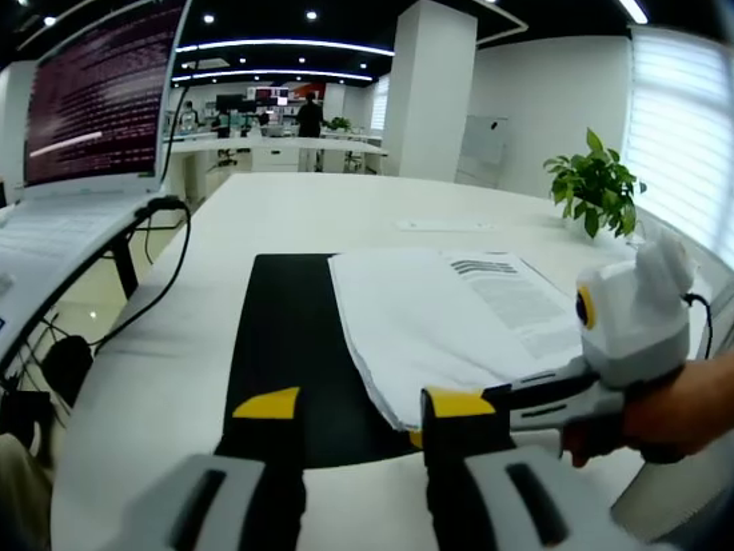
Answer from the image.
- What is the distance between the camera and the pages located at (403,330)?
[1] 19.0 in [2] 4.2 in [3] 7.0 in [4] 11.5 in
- [4]
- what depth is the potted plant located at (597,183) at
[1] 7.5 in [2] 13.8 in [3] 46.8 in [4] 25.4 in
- [4]
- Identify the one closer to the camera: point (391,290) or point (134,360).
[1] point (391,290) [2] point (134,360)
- [2]
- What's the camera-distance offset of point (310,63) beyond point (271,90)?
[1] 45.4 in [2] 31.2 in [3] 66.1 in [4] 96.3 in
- [1]
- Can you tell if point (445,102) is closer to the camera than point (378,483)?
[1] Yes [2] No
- [2]
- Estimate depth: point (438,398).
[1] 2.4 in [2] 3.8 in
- [2]
